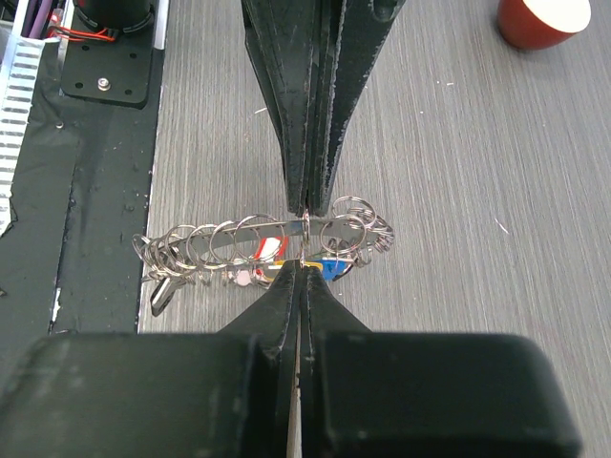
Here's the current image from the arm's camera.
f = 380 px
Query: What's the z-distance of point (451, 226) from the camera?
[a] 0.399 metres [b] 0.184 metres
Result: a
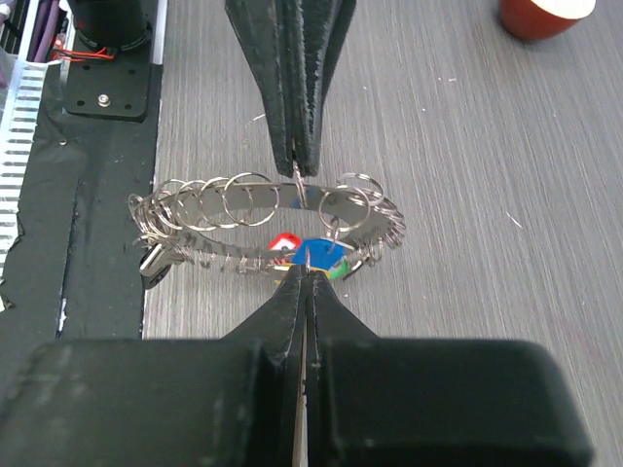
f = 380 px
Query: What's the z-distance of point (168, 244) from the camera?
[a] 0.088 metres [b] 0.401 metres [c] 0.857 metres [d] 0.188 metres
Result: d
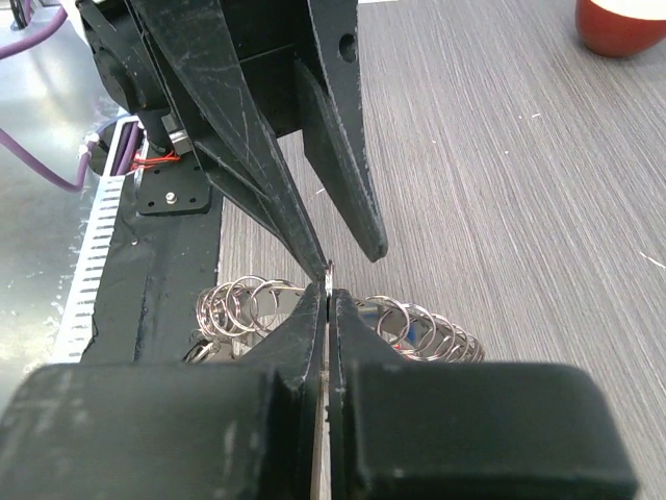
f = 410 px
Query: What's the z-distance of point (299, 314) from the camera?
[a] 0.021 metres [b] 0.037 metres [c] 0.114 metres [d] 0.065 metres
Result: c
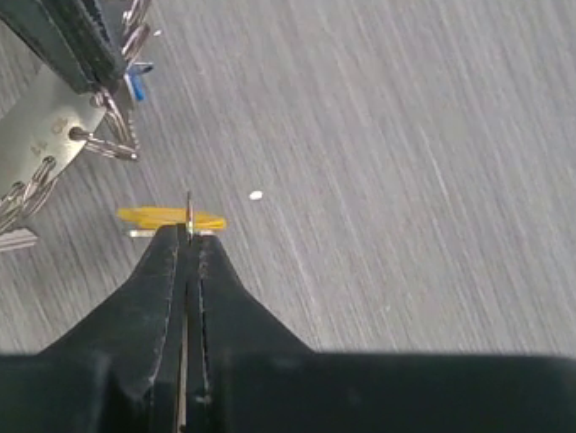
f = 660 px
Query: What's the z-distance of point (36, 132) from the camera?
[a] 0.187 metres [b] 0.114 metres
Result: a
